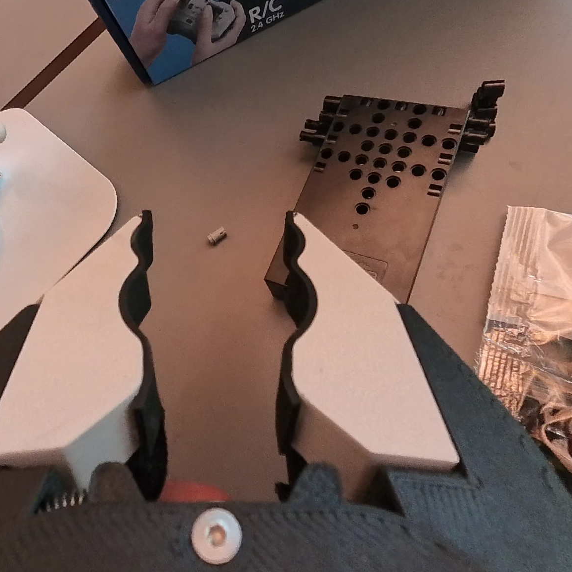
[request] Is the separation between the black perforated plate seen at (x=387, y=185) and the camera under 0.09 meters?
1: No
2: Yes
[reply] 1
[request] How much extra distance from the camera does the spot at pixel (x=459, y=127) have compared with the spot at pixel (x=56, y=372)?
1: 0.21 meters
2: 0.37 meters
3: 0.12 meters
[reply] 3
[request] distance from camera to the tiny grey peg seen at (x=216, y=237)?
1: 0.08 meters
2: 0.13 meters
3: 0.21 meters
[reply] 3
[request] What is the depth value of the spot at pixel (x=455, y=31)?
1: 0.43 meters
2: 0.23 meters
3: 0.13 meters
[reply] 2
